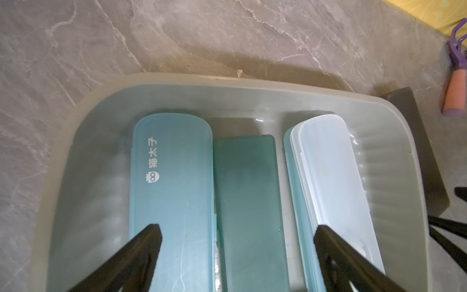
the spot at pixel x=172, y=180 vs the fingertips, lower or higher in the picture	higher
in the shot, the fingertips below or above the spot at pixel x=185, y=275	above
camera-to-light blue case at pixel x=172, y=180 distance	6.0 inches
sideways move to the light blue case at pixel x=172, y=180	left: 2.3 inches
